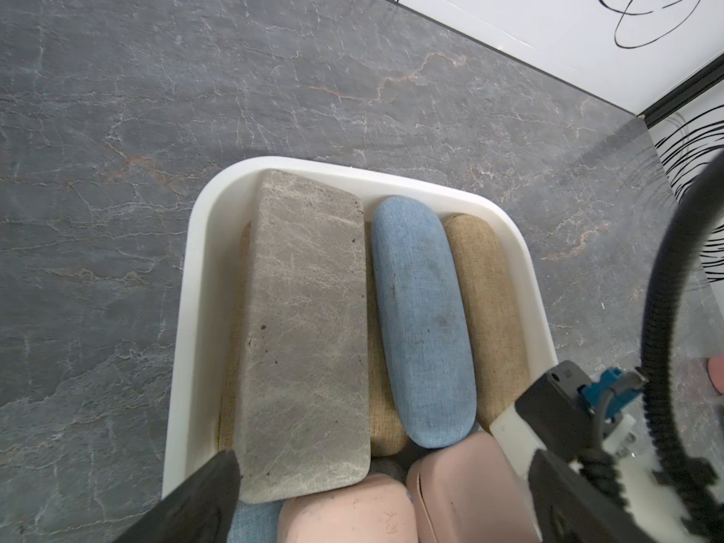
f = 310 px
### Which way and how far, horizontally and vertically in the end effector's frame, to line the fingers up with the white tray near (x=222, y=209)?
Left 9.5 cm / up 4.2 cm.

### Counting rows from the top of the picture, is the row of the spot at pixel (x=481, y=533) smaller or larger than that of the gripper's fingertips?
Larger.

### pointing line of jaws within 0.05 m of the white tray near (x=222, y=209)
No.

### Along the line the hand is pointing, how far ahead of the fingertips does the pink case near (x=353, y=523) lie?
2.2 cm.

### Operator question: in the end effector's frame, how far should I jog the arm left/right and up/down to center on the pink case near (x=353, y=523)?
Left 1.6 cm / down 7.4 cm.

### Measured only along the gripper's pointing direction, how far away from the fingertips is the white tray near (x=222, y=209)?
11.8 cm.

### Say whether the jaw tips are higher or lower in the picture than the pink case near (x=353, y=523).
Higher.

